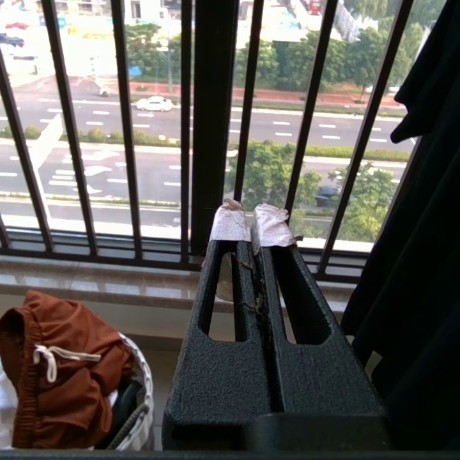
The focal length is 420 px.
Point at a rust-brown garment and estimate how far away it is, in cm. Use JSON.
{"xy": [62, 420], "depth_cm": 75.8}
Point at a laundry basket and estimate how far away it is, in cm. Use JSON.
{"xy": [133, 436], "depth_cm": 80.6}
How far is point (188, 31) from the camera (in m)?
0.779
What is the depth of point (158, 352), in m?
1.332
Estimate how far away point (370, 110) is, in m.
0.842
